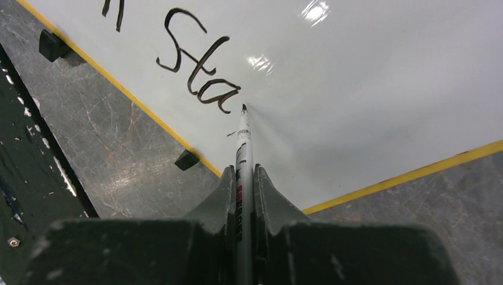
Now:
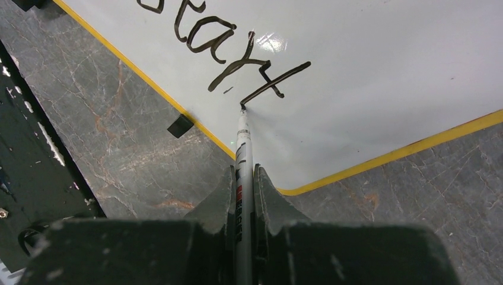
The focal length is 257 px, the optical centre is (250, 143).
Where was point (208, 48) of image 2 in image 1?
[215, 101]
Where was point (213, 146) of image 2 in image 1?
[214, 177]
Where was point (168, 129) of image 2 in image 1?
[175, 163]
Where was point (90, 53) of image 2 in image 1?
[105, 95]
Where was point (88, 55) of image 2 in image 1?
[103, 97]
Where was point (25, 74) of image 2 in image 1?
[44, 114]
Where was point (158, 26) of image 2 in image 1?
[173, 81]
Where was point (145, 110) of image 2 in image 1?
[153, 145]
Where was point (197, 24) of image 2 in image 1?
[207, 83]
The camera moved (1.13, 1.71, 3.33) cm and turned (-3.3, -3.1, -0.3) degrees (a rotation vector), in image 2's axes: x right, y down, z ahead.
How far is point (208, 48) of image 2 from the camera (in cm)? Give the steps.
Match in image 1: (215, 101)
Lens distortion: small
With the camera's turn undone = (215, 101) rotated by (3.3, 3.1, 0.3) degrees = (229, 86)
Disparity in y = 86 − 48 = 38 px
Pixels from centre = 86 − 143 = -57 px
Depth = (focal length × move down − pixels from centre × move ahead) / disparity = (257 × 1.71 − (-57) × 3.33) / 38 = (439.47 − (-189.81)) / 38 = 629.28 / 38 = 16.6 cm
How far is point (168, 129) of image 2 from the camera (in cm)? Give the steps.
Match in image 1: (175, 163)
Lens distortion: small
With the camera's turn undone = (175, 163) rotated by (3.3, 3.1, 0.3) degrees = (190, 148)
Disparity in x = 190 − 168 = 22 px
Pixels from centre = 190 − 250 = -60 px
Depth = (focal length × move right − pixels from centre × move ahead) / disparity = (257 × 1.13 − (-60) × 3.33) / 22 = (290.41 − (-199.8)) / 22 = 490.21 / 22 = 22.3 cm
